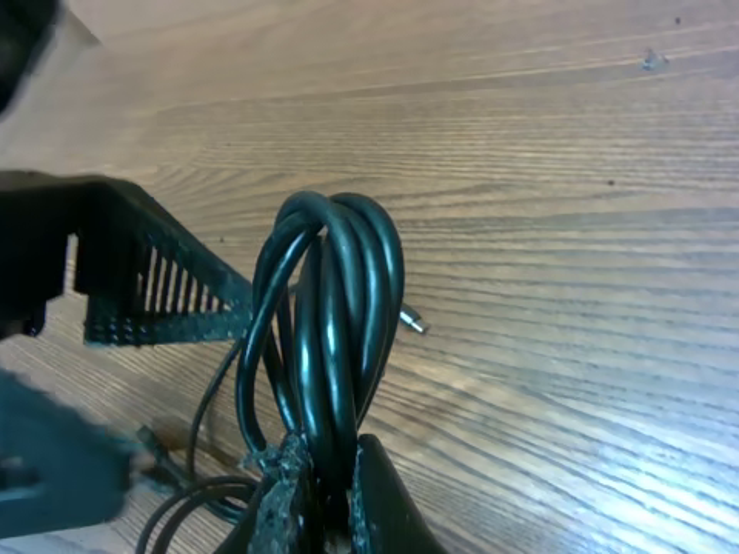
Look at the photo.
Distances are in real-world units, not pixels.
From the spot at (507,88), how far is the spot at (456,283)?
Approx. 15.5 cm.
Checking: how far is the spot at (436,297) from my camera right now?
Approx. 29.1 cm.
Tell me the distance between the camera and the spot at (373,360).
Approx. 9.3 cm.
